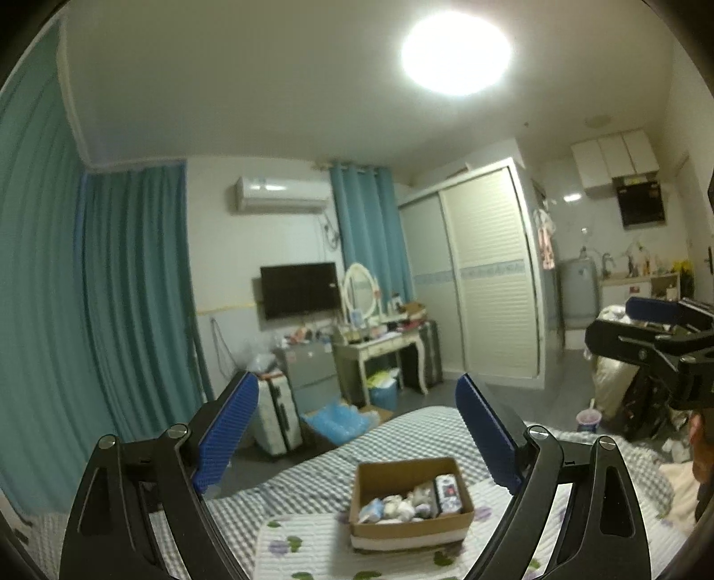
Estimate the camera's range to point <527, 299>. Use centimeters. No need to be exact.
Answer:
~204cm
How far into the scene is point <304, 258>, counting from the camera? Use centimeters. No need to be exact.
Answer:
~242cm
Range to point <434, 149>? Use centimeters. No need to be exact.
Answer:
~270cm
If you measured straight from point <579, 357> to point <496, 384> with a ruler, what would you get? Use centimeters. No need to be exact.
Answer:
~114cm
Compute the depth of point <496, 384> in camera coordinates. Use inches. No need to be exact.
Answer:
~91in
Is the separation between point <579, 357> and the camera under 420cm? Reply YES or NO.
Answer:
YES
